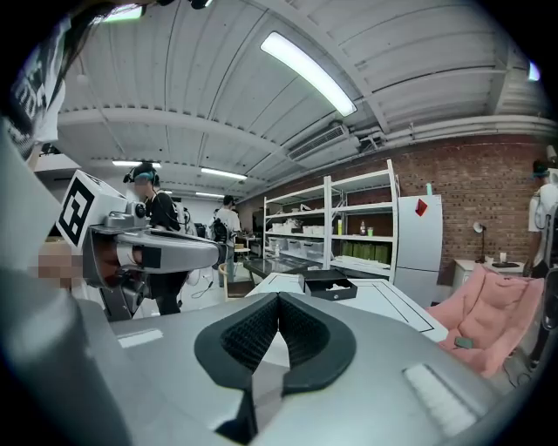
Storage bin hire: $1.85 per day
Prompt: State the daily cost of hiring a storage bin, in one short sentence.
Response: Hiring a storage bin costs $1.85 per day.

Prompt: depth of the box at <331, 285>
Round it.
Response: Approximately 0.7 m

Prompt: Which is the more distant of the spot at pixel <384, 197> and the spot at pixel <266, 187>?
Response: The spot at pixel <266, 187>

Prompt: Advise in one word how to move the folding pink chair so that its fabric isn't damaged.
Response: Gently

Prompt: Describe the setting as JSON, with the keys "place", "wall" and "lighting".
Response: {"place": "indoor workspace", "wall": "brick", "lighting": "ceiling strip lights"}

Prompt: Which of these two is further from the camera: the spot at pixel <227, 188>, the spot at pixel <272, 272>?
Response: The spot at pixel <227, 188>

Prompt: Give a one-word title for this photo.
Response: Workshop

